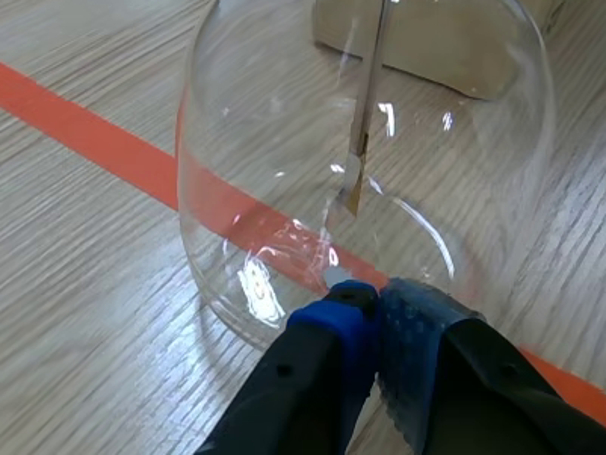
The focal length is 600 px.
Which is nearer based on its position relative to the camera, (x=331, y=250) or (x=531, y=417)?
(x=531, y=417)

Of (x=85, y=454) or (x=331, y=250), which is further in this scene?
(x=331, y=250)

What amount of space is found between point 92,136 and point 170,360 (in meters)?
0.105

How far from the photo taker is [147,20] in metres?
0.292

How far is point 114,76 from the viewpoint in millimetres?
259

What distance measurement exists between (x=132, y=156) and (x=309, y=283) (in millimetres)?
94

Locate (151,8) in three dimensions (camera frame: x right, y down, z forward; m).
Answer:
(-0.072, -0.105, 0.300)

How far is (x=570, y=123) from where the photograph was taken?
0.839 feet

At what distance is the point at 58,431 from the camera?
5.92 inches

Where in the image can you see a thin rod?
[372, 76]

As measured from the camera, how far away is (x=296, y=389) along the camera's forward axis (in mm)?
85

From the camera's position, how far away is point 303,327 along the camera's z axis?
10.6 centimetres

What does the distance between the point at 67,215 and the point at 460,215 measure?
0.132m

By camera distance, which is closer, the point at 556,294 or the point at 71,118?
the point at 556,294

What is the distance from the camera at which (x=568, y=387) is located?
0.543 ft

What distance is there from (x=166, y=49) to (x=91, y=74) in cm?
3.6

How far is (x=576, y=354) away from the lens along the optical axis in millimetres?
174

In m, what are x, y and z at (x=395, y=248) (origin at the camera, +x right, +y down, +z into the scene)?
(0.029, 0.007, 0.185)
